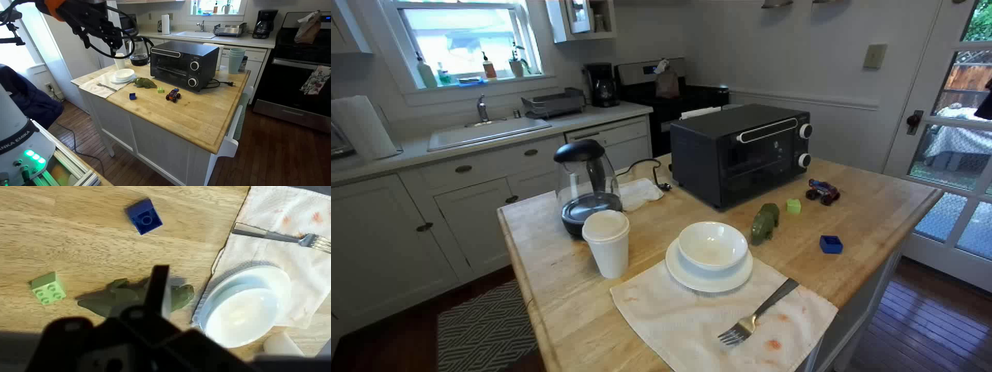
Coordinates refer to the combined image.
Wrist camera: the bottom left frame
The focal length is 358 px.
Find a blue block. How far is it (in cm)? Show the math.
Pixel: (144, 216)
Edge pixels: (136, 202), (151, 231)
Span in pixels = √((151 − 136)² + (231 − 202)²) = 33 px
True span ≈ 4.2 cm
Distance from the camera = focal length × true span / span in pixels = 358 × 4.2 / 33 = 45.6 cm
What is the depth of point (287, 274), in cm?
62.2
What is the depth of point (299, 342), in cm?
76.7
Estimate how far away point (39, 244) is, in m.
0.435
